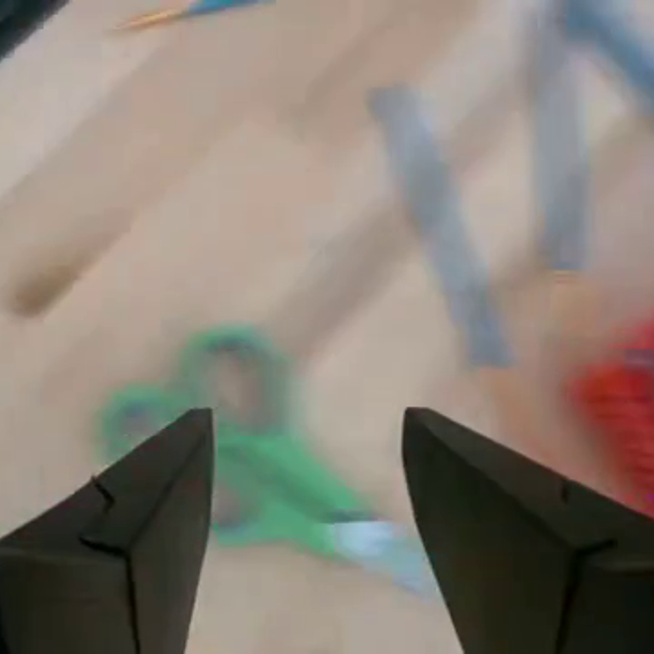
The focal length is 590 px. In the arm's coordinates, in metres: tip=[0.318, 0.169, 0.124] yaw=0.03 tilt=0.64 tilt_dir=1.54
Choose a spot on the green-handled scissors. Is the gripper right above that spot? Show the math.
Green-handled scissors: at (286, 500)
Going straight down, the gripper lands at: (263, 465)
Offset right in the image ≈ 0.009 m
Offset up in the image ≈ -0.012 m
Image right, in the arm's axes = (cos(yaw), sin(yaw)) = (cos(0.03), sin(0.03)) = (1.000, 0.030)
Image up, in the arm's axes = (-sin(yaw), cos(yaw)) = (-0.030, 1.000)
Move = offset right · image right + offset up · image up = 0.009 · (1.000, 0.030) + (-0.012) · (-0.030, 1.000) = (0.009, -0.012) m
Target = tip + move = (0.318, 0.169) + (0.009, -0.012) = (0.327, 0.157) m
Distance to move = √(0.009² + (-0.012)²) = 0.015 m
Lined up (within 0.02 m)? 0.015 < 0.02, so yes
